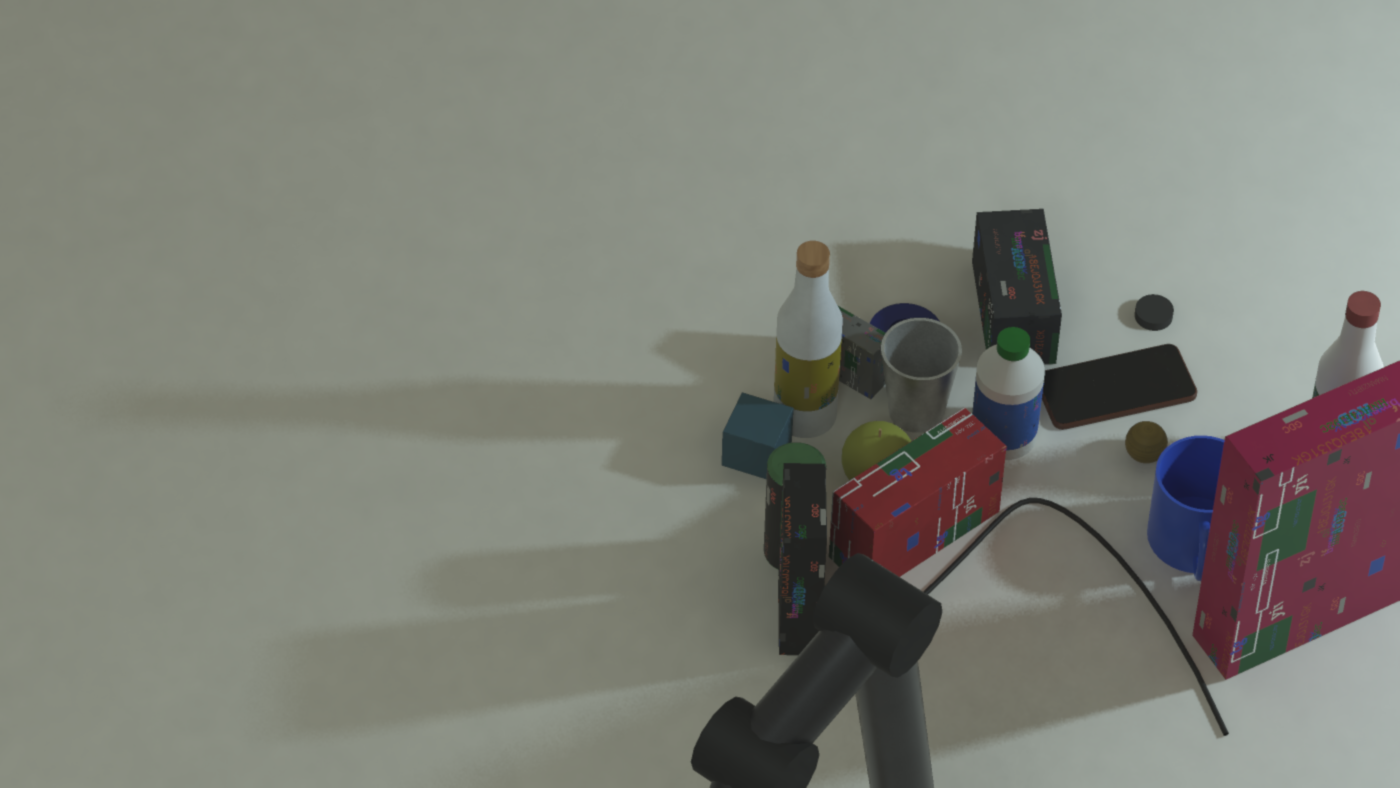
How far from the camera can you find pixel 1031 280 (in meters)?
4.37

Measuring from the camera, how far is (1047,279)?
437.1cm

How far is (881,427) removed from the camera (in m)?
4.27

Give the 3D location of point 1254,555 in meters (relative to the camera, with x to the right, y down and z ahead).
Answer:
(0.482, 0.140, 4.034)

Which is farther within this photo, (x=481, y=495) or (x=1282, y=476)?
(x=481, y=495)

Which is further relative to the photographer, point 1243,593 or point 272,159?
point 272,159

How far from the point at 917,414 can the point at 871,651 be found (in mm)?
840

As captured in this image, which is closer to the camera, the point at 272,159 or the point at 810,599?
the point at 810,599

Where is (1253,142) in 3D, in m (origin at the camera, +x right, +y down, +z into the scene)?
(0.547, -0.249, 4.585)

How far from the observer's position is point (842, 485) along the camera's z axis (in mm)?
4181

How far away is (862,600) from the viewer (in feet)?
11.49

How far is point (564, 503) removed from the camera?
428.9 centimetres

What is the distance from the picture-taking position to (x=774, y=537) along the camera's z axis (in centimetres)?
420.7

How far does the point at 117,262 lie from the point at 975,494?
34.34 inches

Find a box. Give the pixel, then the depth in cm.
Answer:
[801, 553], 406.5 cm

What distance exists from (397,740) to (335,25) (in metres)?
0.88

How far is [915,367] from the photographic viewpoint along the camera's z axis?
4356 mm

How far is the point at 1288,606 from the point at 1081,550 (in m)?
0.22
